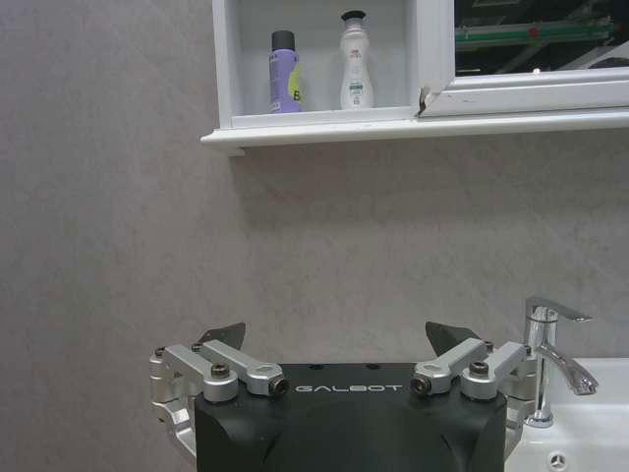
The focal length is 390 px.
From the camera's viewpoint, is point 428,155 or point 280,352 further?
point 280,352

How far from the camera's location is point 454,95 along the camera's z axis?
512 mm

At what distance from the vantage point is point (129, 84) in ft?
2.153

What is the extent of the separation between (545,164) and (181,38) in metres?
0.632

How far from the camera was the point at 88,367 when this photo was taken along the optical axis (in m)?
0.716

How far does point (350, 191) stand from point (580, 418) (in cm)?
50.5

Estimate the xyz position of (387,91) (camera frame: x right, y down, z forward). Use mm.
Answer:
(116, -246, 629)

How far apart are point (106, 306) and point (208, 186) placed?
0.293 m

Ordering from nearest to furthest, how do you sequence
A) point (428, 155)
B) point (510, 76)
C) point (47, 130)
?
point (510, 76)
point (428, 155)
point (47, 130)

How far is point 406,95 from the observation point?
627 mm

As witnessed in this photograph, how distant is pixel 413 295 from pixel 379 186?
0.190 m

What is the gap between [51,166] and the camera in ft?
2.234

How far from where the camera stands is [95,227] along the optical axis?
686 mm

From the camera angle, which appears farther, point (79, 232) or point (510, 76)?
point (79, 232)

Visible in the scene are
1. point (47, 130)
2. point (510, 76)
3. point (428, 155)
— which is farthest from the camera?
point (47, 130)

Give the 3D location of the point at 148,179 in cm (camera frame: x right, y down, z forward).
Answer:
(-29.2, -10.9, 66.9)

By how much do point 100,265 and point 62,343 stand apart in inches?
6.79

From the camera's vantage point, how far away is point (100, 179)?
2.218 ft

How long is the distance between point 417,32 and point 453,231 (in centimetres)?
30.1

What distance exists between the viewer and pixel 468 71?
1.904ft

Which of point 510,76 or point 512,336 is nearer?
point 510,76

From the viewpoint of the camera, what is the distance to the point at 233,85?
56.6cm

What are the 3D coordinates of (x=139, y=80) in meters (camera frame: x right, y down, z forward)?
(-0.303, -0.277, 0.654)
